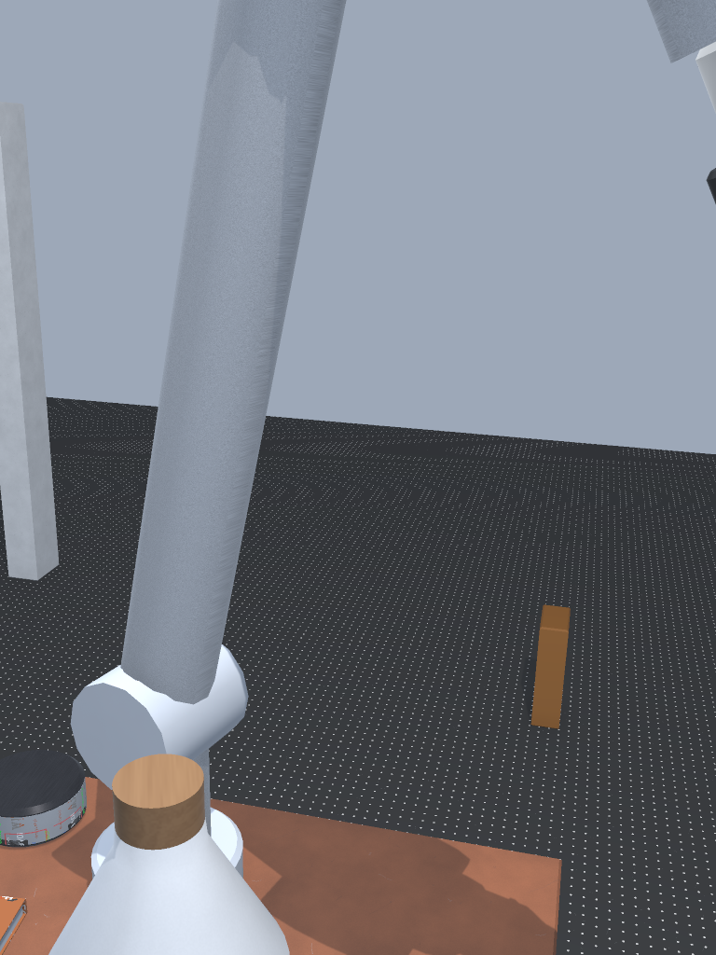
Operator: Tell me the distance from the viewpoint to the spot at [196, 422].
Robot: 0.56m
Operator: Tell me the distance from the viewpoint to the spot at [176, 738].
Robot: 0.63m
Operator: Tell me the distance from the viewpoint to the spot at [465, 561].
Robot: 3.46m
Operator: Tell me the distance from the viewpoint to the spot at [234, 744].
Robot: 2.37m
Operator: Tell me the distance from the viewpoint to the spot at [340, 625].
Robot: 2.98m
Operator: Tell me the distance from the viewpoint to the spot at [436, 493].
Robot: 4.14m
Operator: Need depth of the spot at [183, 721] from the camera.
Robot: 0.64m
Operator: Not the pixel distance, the real one: how far is the spot at [196, 422] from the spot at [234, 744]?
Robot: 1.94m
